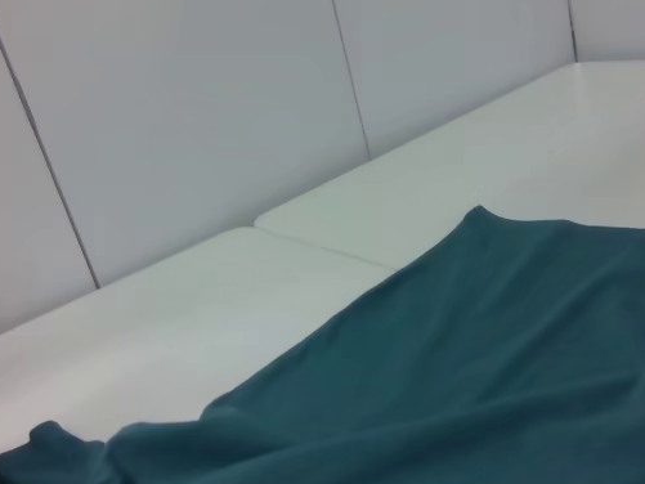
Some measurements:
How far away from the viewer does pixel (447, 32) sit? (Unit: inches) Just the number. 41.1
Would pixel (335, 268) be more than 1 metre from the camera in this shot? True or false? False.
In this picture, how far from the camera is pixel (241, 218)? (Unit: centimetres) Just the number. 92.3
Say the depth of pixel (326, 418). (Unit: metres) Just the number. 0.489
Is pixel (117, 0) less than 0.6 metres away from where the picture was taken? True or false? False.
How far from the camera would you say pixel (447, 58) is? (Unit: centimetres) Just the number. 105.5
